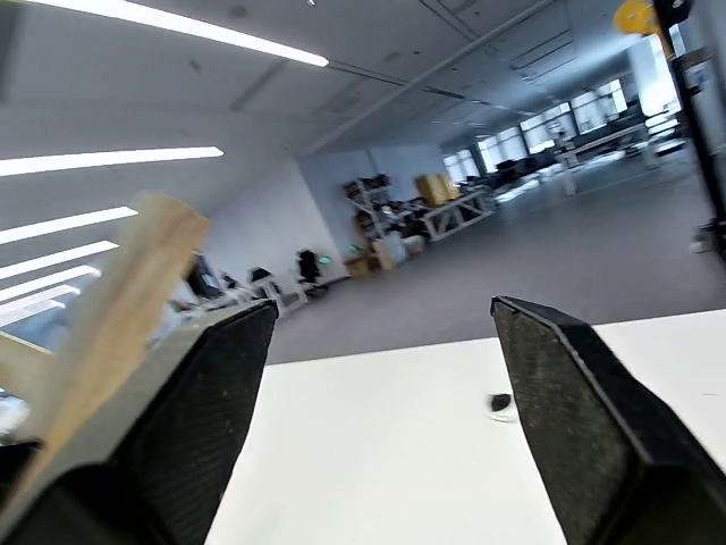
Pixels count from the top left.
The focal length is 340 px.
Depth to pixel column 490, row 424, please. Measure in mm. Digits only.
297
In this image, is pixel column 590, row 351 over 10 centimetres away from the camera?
No.
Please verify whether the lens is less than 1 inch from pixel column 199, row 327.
No.
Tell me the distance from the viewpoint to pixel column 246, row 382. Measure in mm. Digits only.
81
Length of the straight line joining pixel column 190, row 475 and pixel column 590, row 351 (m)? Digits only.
0.075
